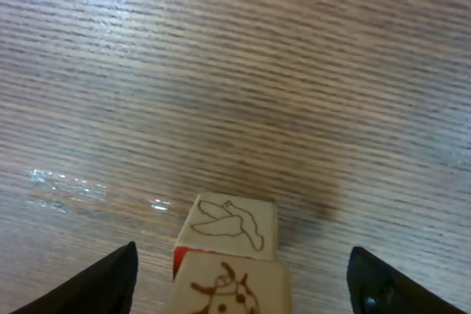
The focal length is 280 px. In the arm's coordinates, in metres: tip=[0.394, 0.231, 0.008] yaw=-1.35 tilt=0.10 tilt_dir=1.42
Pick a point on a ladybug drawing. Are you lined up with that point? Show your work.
Ladybug drawing: pixel (232, 299)
Going straight down, the gripper lands at: (246, 226)
Gap right in the image ≈ 0.001 m
Gap up in the image ≈ 0.012 m (measured in the arm's xy plane; from this camera angle, the point appears below the landing spot)
Image right, in the arm's axes = (cos(yaw), sin(yaw)) = (cos(-1.35), sin(-1.35)) = (0.219, -0.976)
Image up, in the arm's axes = (-sin(yaw), cos(yaw)) = (0.976, 0.219)
Move = gap right * image right + gap up * image up = 0.001 * (0.219, -0.976) + 0.012 * (0.976, 0.219) = (0.012, 0.002) m
New position = tip + move = (0.394, 0.231) + (0.012, 0.002) = (0.406, 0.233) m
Length of the move = sqrt(0.012^2 + 0.002^2) = 0.012 m
Lined up (within 0.02 m)? 0.012 < 0.02, so yes
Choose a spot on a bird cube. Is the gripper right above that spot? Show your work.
Bird cube: pixel (230, 225)
Going straight down, the gripper lands at: (246, 226)
Gap right in the image ≈ -0.003 m
Gap up in the image ≈ 0.014 m
Image right, in the arm's axes = (cos(yaw), sin(yaw)) = (cos(-1.35), sin(-1.35)) = (0.219, -0.976)
Image up, in the arm's axes = (-sin(yaw), cos(yaw)) = (0.976, 0.219)
Move = gap right * image right + gap up * image up = -0.003 * (0.219, -0.976) + 0.014 * (0.976, 0.219) = (0.013, 0.006) m
New position = tip + move = (0.394, 0.231) + (0.013, 0.006) = (0.407, 0.237) m
Length of the move = sqrt(0.013^2 + 0.006^2) = 0.014 m
Lined up (within 0.02 m)? 0.014 < 0.02, so yes
